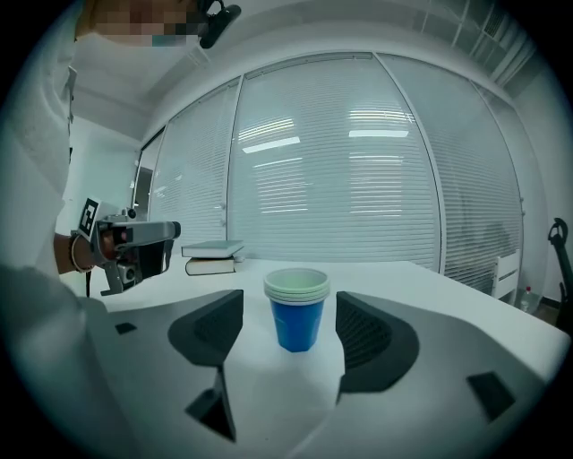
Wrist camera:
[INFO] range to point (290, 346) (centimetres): 12.8
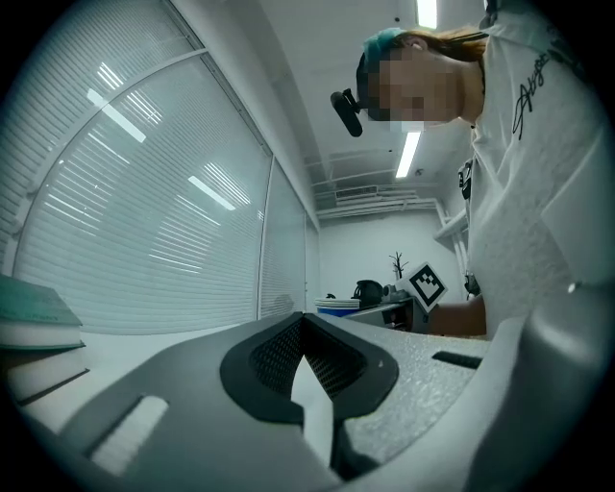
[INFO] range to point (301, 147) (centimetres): 234.9
